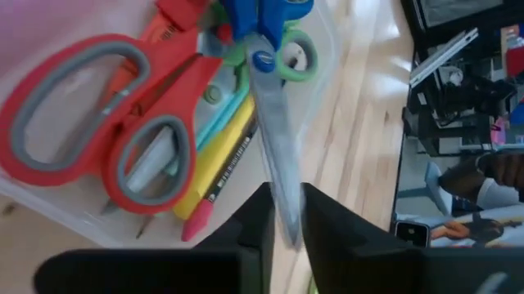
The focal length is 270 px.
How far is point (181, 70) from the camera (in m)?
0.131
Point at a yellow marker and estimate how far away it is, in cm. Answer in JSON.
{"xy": [211, 158], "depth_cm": 14.8}
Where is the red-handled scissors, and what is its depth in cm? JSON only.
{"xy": [168, 60], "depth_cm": 12.4}
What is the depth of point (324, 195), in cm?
9.2
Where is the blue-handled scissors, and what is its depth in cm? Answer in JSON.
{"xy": [257, 28], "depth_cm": 12.8}
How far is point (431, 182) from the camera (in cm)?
102.0
